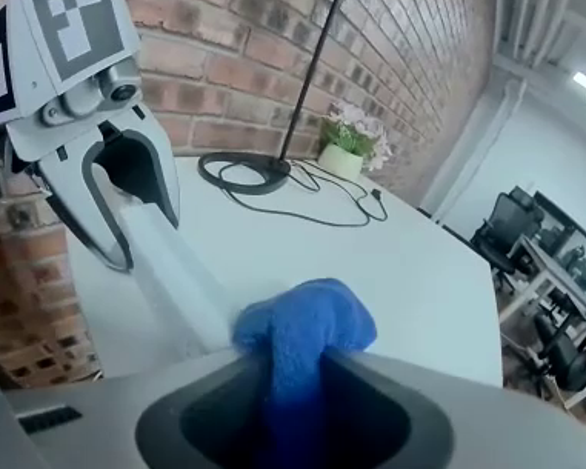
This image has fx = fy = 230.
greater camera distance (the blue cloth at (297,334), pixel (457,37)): pixel (457,37)
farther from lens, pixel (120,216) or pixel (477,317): pixel (477,317)
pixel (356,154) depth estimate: 62 centimetres
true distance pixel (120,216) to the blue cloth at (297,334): 15 centimetres
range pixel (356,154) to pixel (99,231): 62 centimetres
